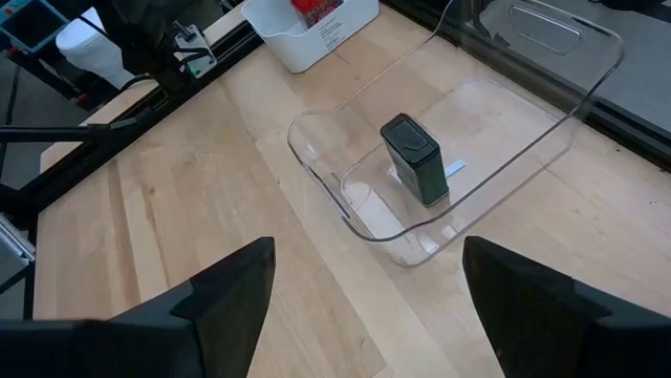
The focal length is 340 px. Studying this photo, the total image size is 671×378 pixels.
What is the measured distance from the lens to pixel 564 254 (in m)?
0.294

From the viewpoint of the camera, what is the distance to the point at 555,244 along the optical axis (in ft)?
0.987

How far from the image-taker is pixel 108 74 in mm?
2063

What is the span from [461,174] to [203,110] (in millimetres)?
455

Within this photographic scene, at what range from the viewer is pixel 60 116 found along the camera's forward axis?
269.3 centimetres

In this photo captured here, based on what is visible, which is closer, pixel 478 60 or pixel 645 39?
pixel 478 60

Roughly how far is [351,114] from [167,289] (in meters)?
0.334

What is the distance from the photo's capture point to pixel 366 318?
1.079 feet

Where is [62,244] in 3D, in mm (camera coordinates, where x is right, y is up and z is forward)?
(-464, -90, 565)

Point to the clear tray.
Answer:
(587,78)

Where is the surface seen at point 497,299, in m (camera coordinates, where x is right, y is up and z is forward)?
(0.041, -0.028, 0.086)

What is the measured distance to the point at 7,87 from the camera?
349.6 centimetres

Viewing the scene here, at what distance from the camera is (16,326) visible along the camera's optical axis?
0.035 meters

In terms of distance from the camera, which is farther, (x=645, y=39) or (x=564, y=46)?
(x=645, y=39)

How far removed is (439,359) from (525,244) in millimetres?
130

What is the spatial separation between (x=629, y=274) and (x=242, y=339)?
0.324m

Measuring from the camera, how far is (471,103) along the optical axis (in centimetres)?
40.2

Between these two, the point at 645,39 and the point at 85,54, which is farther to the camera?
the point at 85,54
